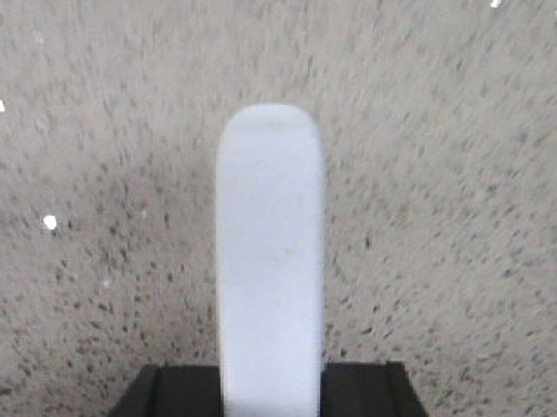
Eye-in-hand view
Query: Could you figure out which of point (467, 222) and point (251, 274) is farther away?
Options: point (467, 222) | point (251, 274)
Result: point (467, 222)
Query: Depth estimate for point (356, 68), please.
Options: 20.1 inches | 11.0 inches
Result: 11.0 inches
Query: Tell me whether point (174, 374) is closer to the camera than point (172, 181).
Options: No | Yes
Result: Yes
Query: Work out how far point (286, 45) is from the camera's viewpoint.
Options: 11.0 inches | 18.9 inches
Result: 11.0 inches
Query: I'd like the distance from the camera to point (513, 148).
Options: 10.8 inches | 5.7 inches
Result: 10.8 inches
